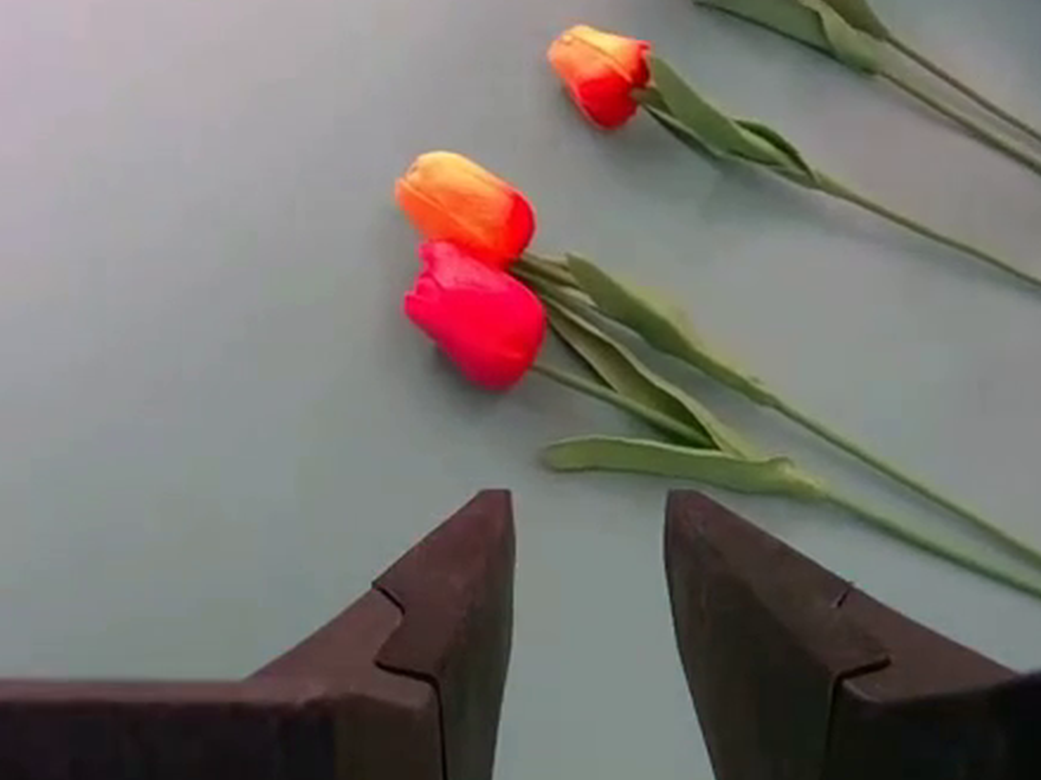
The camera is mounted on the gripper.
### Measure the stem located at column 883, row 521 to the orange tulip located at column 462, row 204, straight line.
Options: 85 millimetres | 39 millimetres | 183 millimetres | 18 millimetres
183 millimetres

